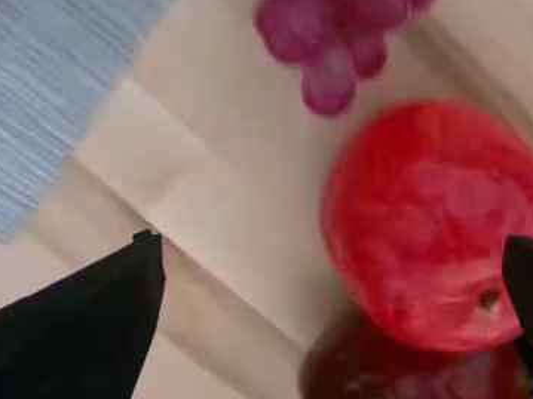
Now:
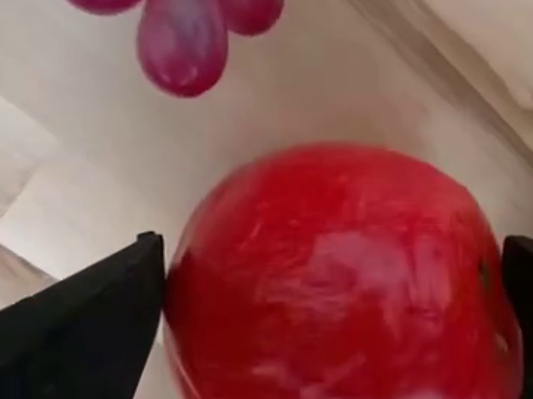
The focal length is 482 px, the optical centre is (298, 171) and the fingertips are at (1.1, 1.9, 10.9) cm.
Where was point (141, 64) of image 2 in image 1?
[303, 97]
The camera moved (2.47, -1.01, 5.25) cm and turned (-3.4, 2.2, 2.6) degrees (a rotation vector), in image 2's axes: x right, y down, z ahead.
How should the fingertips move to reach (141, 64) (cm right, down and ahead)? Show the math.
Same point in image 1: (303, 97)
Lens distortion: small
Corrected for the turn = (303, 97) rotated by (3.4, -2.2, -2.6) degrees = (280, 68)
Parallax in x = 280 - 141 = 139 px
Pixels from centre = 280 - 298 = -18 px
Depth = (focal length × move right - pixels from centre × move ahead) / parallax = (482 × 2.47 - (-18) × 5.25) / 139 = (1190.54 - (-94.5)) / 139 = 1285.04 / 139 = 9.2 cm
Right of the camera = (x - centre x) × depth / focal length = (141 - 298) × 9.2 / 482 = -3.0 cm
Down from the camera = (y - centre y) × depth / focal length = (64 - 171) × 9.2 / 482 = -2.0 cm
Offset = (right, down, depth) - fingertips = (-3.0, -2.0, 9.2) - (1.1, 1.9, 10.9) = (-4.1, -3.9, -1.7) cm
Is that point where the fingertips would close? no
